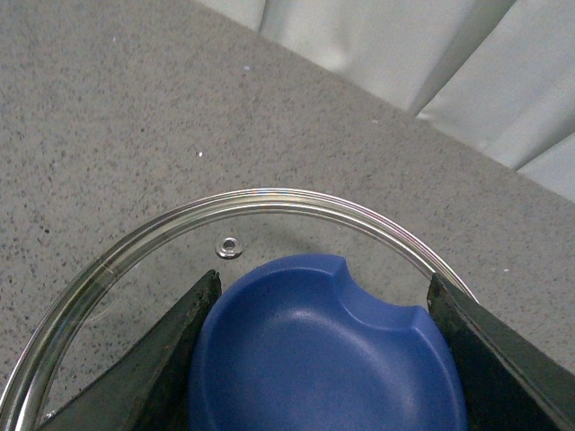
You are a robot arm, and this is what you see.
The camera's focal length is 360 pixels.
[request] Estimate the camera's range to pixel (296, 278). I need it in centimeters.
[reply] I'd say 8.4 centimeters.
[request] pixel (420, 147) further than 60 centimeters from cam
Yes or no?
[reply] No.
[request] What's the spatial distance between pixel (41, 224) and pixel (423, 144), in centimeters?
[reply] Approximately 33.0 centimeters.
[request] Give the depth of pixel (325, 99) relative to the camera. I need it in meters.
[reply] I'd estimate 0.354 meters.
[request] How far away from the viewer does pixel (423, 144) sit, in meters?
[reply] 0.360 meters, roughly.
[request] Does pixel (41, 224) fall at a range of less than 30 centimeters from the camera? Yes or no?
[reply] Yes.
